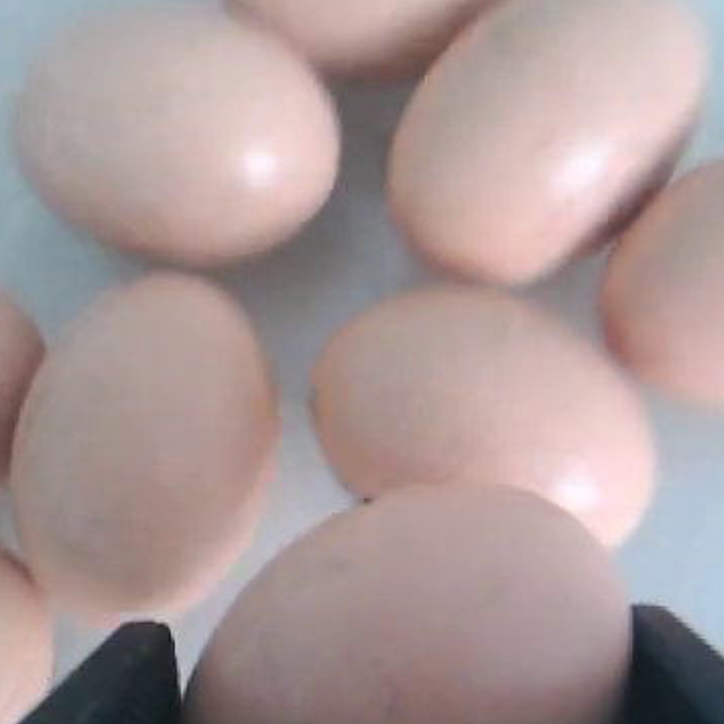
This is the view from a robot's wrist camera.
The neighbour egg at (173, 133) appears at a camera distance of 15.8 centimeters.
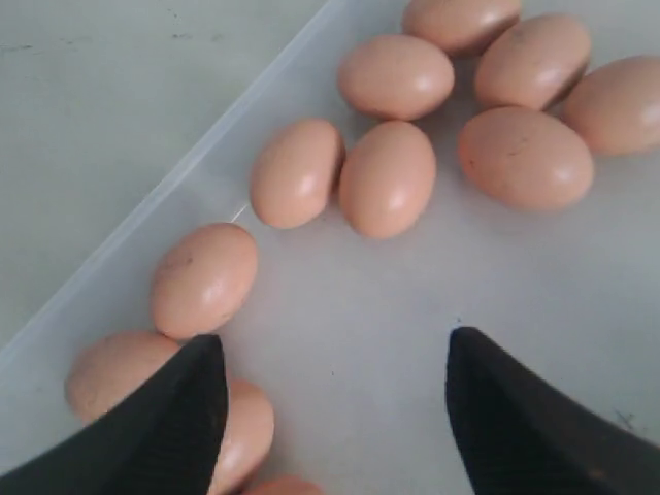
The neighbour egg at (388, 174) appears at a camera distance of 22.1 centimeters.
